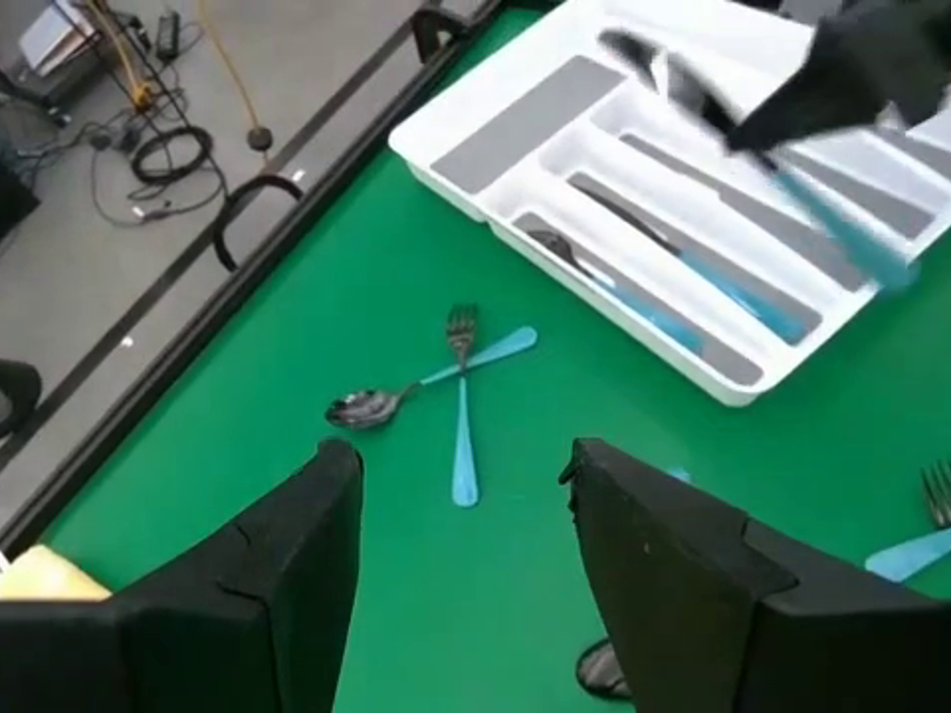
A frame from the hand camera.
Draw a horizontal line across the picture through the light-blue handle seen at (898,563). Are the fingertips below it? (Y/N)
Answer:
N
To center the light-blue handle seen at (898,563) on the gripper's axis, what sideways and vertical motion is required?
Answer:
right by 0.260 metres and down by 0.166 metres
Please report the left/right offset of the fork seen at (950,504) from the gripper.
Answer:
right by 0.296 metres
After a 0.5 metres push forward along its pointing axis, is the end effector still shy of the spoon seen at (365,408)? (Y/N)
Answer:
N
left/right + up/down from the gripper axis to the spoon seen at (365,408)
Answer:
left by 0.040 metres and down by 0.141 metres
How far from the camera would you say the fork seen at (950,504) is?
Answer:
0.357 metres
